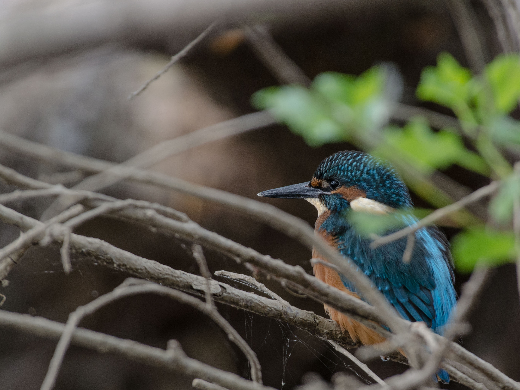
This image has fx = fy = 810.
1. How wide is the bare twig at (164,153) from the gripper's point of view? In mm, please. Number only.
8
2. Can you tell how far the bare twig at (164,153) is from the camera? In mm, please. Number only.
383
